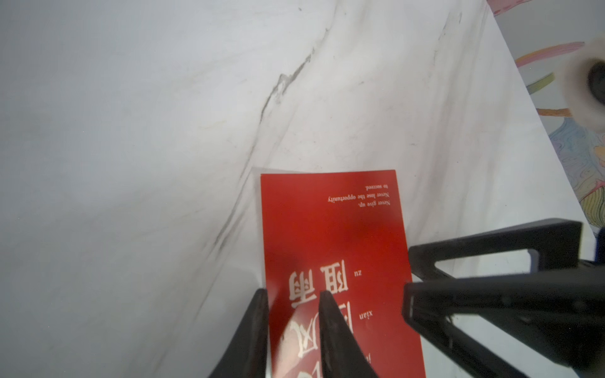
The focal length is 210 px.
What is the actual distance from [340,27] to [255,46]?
0.065 meters

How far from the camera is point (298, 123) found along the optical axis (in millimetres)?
119

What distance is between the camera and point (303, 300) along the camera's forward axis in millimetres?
103

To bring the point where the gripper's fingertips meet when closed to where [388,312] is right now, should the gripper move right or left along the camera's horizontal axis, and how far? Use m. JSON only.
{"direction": "right", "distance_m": 0.051}

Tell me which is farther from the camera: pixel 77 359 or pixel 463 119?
pixel 463 119

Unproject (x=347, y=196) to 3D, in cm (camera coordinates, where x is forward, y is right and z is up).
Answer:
(12.2, 2.7, -0.6)

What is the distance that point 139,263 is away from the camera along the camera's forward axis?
8.3 cm

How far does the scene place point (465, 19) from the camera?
0.702 feet

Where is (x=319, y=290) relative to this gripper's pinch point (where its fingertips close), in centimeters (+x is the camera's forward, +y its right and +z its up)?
(1.1, 1.0, 0.0)

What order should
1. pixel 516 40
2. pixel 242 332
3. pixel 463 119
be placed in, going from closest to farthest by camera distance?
1. pixel 242 332
2. pixel 463 119
3. pixel 516 40

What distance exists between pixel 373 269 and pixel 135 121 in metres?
0.135

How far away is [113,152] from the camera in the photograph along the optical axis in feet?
0.275

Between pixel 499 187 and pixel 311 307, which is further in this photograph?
pixel 499 187

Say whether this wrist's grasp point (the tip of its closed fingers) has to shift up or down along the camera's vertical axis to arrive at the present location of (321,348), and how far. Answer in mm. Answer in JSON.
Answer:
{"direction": "down", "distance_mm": 18}

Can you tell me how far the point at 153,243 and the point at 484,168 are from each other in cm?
24.9

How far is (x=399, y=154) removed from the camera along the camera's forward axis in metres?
0.147

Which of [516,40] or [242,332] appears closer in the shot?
[242,332]

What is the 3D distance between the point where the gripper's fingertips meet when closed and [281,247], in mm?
25

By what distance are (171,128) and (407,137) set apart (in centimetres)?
14.7

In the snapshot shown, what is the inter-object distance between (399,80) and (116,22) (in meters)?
0.168

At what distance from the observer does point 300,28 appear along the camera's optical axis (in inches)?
5.06

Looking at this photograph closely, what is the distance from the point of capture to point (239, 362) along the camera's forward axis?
2.35 inches

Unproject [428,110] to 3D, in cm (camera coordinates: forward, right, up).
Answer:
(16.8, 10.2, 5.5)

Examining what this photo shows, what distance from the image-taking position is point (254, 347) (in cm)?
6.6

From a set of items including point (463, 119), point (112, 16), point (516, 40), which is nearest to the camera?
point (112, 16)

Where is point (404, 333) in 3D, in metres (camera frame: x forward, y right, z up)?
(0.124, 0.061, -0.082)

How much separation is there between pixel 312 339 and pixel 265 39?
14.9 centimetres
